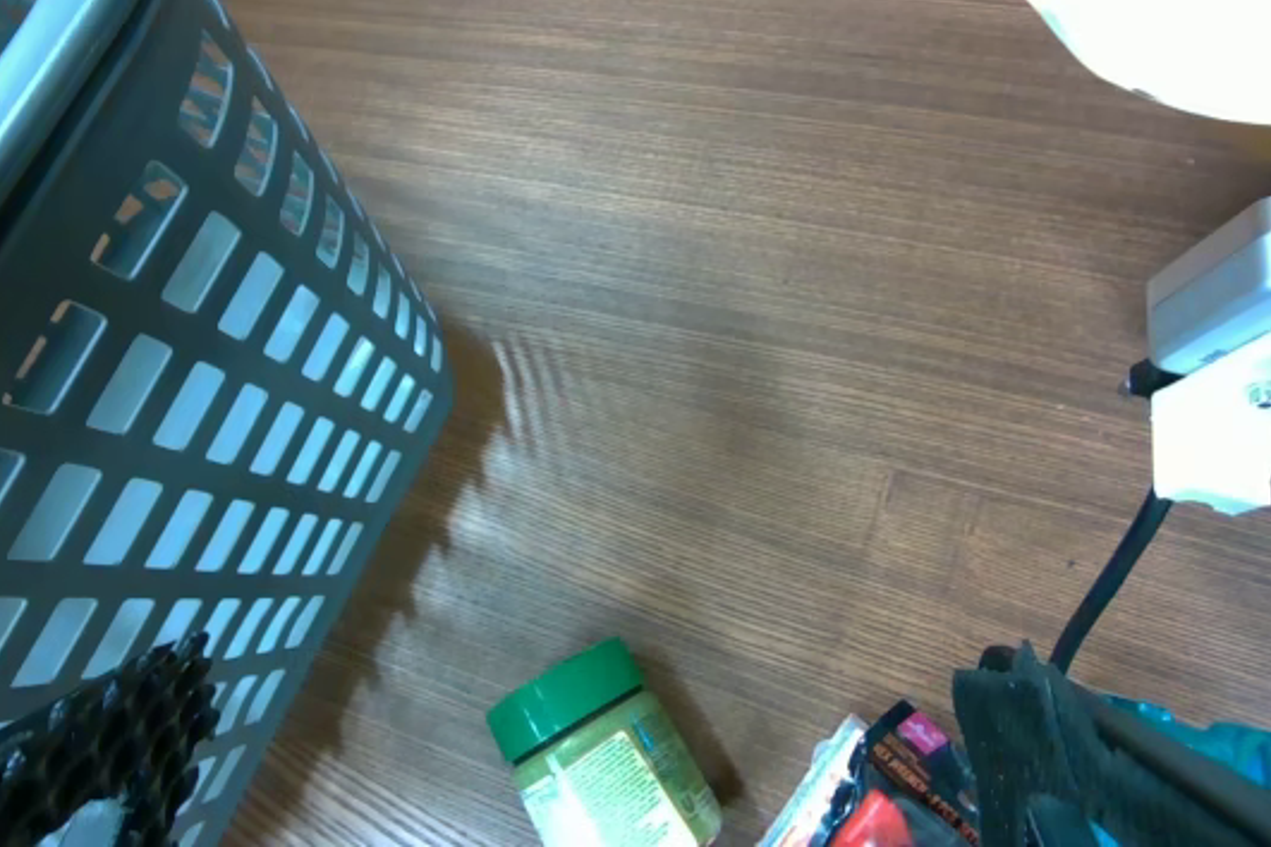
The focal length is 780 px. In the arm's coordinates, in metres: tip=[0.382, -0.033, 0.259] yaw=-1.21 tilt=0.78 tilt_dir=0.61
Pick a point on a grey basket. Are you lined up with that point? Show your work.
Grey basket: at (132, 419)
Spot straight below the gripper: (717, 665)
Error right in the picture ≈ -0.133 m
Error up in the picture ≈ 0.061 m
Picture right, in the arm's axes = (cos(yaw), sin(yaw)) = (cos(-1.21), sin(-1.21)) = (0.353, -0.936)
Picture up, in the arm's axes = (-sin(yaw), cos(yaw)) = (0.936, 0.353)
Move = error right × picture right + error up × picture up = -0.133 × (0.353, -0.936) + 0.061 × (0.936, 0.353) = (0.010, 0.146) m
Target = tip + move = (0.382, -0.033) + (0.010, 0.146) = (0.392, 0.113) m
Distance to move = √(0.010² + 0.146²) = 0.146 m
Lined up (within 0.02 m)? 0.146 ≥ 0.02, so no
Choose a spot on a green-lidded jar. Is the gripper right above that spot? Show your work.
Green-lidded jar: at (616, 790)
Spot straight below the gripper: (717, 665)
Error right in the picture ≈ -0.034 m
Error up in the picture ≈ -0.043 m
Picture right, in the arm's axes = (cos(yaw), sin(yaw)) = (cos(-1.21), sin(-1.21)) = (0.353, -0.936)
Picture up, in the arm's axes = (-sin(yaw), cos(yaw)) = (0.936, 0.353)
Move = error right × picture right + error up × picture up = -0.034 × (0.353, -0.936) + (-0.043) × (0.936, 0.353) = (-0.052, 0.017) m
Target = tip + move = (0.382, -0.033) + (-0.052, 0.017) = (0.330, -0.016) m
Distance to move = √((-0.052)² + 0.017²) = 0.055 m
Lined up (within 0.02 m)? 0.055 ≥ 0.02, so no
